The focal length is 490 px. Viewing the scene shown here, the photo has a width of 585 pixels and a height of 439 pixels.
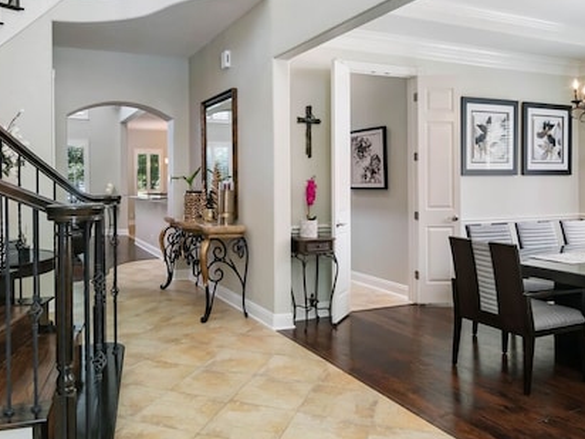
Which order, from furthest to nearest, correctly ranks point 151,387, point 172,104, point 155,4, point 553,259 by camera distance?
point 172,104 → point 155,4 → point 553,259 → point 151,387

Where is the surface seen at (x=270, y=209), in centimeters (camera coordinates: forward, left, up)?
(441, 20, 9)

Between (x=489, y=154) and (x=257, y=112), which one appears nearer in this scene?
(x=257, y=112)

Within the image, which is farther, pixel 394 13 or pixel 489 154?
pixel 489 154

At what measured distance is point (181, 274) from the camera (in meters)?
6.69

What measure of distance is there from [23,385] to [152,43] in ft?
14.8

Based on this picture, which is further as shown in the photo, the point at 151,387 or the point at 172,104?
the point at 172,104

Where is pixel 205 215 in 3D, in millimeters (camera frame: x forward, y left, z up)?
(5160, 931, 48)

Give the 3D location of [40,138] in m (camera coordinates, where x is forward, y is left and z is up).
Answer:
(4.60, 2.46, 0.79)

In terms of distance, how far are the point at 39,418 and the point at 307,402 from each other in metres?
1.54

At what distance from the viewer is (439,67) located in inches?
216

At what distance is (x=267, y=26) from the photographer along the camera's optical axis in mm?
4295

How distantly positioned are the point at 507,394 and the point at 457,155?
2941 millimetres

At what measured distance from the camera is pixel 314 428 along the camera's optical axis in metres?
2.60

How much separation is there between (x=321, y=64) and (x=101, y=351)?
11.6ft

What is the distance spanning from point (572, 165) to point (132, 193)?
9413 millimetres

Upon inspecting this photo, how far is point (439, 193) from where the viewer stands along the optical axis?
5.41 m

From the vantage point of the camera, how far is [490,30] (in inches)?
196

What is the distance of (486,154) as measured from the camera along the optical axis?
226 inches

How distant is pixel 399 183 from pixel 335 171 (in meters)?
1.51

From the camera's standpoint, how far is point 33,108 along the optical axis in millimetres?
4560

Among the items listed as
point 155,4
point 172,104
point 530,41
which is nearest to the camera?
point 155,4

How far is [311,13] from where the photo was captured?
3604 millimetres
